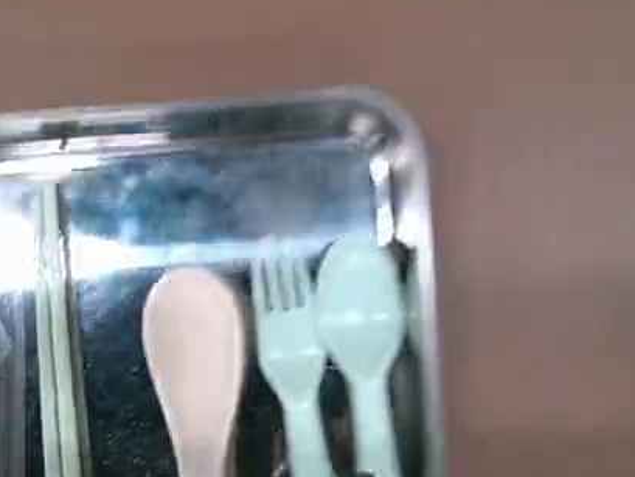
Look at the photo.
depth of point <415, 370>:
8.9 inches
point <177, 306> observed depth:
8.5 inches
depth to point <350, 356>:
8.9 inches
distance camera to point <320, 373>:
9.0 inches
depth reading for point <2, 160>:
9.5 inches
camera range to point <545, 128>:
9.6 inches
